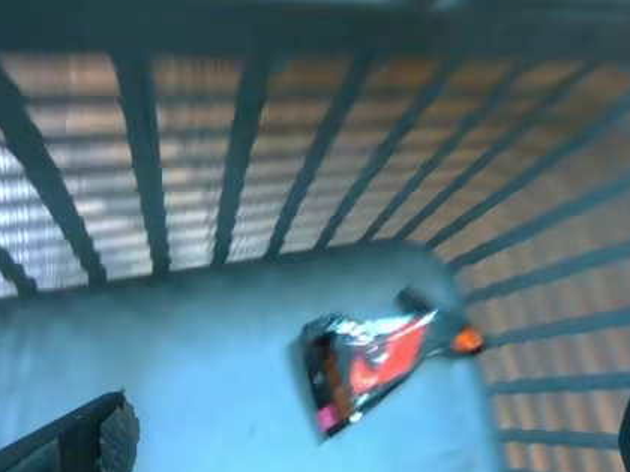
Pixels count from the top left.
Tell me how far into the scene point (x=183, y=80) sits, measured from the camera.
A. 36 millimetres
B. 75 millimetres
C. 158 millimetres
C
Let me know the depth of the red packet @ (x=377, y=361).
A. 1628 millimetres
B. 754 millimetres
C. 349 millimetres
C
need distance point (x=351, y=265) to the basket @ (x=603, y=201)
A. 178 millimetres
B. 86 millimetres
A
